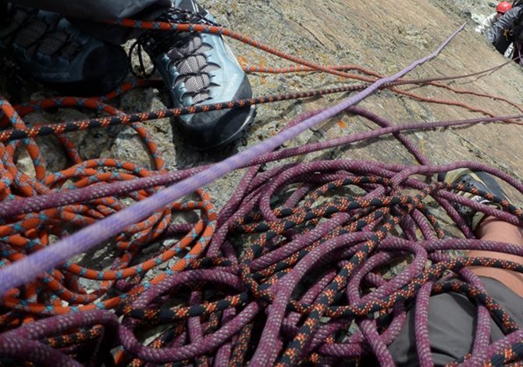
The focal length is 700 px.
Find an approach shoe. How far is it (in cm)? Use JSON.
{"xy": [478, 184], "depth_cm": 152.3}
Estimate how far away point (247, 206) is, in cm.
132.9
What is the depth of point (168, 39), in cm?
146.9
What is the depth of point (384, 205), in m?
1.31
